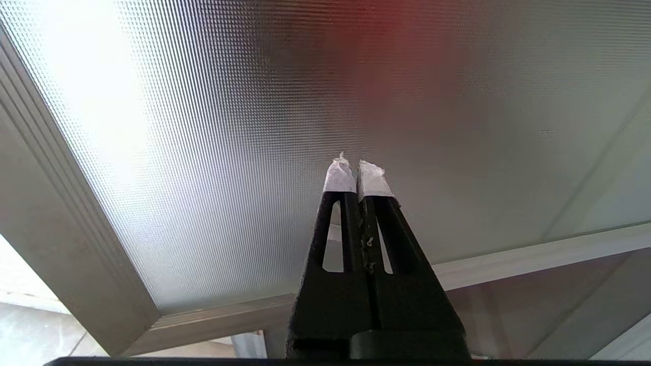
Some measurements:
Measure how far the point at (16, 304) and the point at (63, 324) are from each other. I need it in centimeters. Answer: About 20.7 centimeters, straight-line.
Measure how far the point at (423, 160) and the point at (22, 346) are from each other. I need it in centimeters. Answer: About 145.7 centimeters, straight-line.
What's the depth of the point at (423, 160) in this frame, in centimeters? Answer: Looks like 25.4 centimeters.
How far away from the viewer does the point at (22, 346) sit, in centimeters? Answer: I'd say 107.0 centimeters.
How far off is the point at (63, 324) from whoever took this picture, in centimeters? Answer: Somewhere near 111.8 centimeters.
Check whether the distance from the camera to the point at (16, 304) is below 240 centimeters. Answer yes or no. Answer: yes
